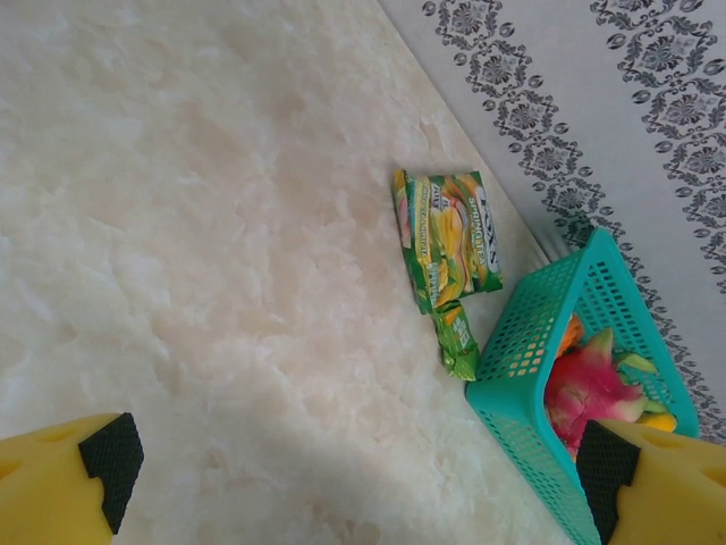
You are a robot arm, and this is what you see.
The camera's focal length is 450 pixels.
(1) Could you check if the dragon fruit at pixel (x=585, y=391) is to the left or right of the green snack packet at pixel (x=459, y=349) in this image?
Solution: right
(2) Is the green snack packet slimmer than 20 millimeters? (yes/no)
Solution: no
(3) To be centred horizontally in the shot, must the teal fruit basket at pixel (x=520, y=363) move to the right or to the left?
Solution: left
